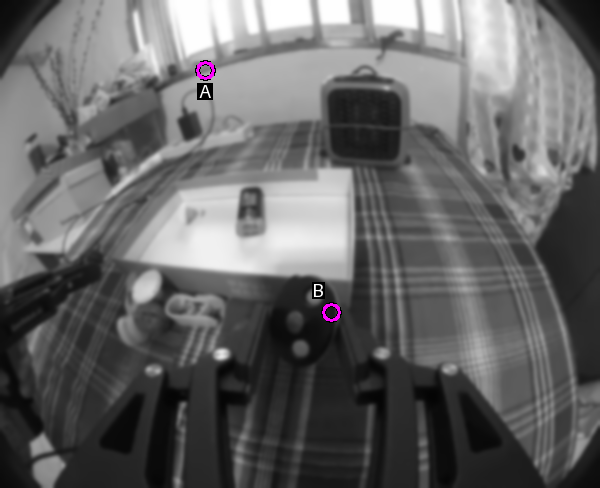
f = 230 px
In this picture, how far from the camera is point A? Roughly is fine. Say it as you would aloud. Forty-seven centimetres
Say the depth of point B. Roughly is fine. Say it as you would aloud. Eleven centimetres
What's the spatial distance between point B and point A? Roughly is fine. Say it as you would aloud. Seventy-two centimetres
